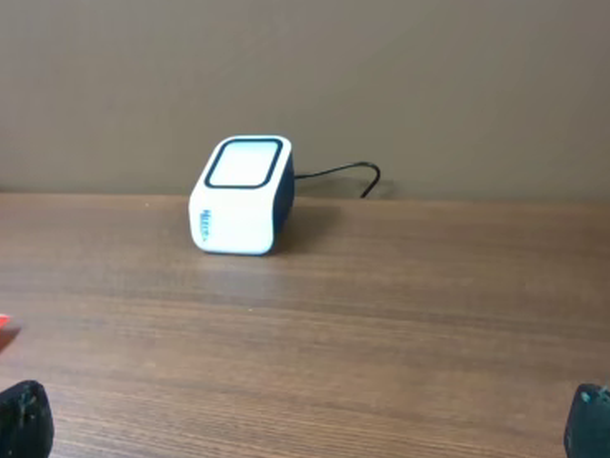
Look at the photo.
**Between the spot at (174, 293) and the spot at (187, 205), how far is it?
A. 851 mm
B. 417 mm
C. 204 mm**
C. 204 mm

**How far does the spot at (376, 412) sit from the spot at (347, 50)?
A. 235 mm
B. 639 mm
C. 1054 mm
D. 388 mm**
D. 388 mm

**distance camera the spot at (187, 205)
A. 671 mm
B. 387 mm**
A. 671 mm

